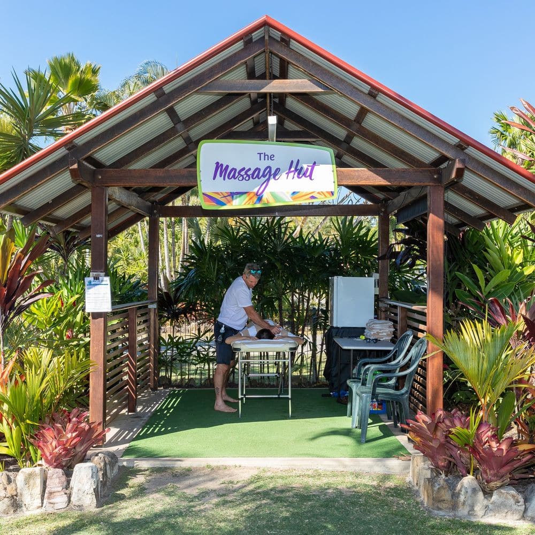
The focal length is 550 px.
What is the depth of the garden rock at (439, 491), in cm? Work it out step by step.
Edges: (419, 493), (455, 493)
True span ~ 24.8 cm
Span in the image = 455 - 419 = 36 px
Distance = focal length * true span / span in the image = 550 * 24.8 / 36 = 378.9 cm
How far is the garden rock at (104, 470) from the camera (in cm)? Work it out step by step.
Edges: (94, 451), (106, 493)
True span ~ 33.8 cm
Span in the image = sqrt((106 - 94)**2 + (493 - 451)**2) = 44 px
Distance = focal length * true span / span in the image = 550 * 33.8 / 44 = 422.5 cm
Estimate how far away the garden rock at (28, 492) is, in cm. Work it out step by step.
Edges: (29, 467), (33, 511)
True span ~ 31.5 cm
Span in the image = sqrt((33 - 29)**2 + (511 - 467)**2) = 44 px
Distance = focal length * true span / span in the image = 550 * 31.5 / 44 = 393.8 cm
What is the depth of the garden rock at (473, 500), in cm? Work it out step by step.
Edges: (471, 476), (471, 518)
True span ~ 29.2 cm
Span in the image = 518 - 476 = 42 px
Distance = focal length * true span / span in the image = 550 * 29.2 / 42 = 382.4 cm
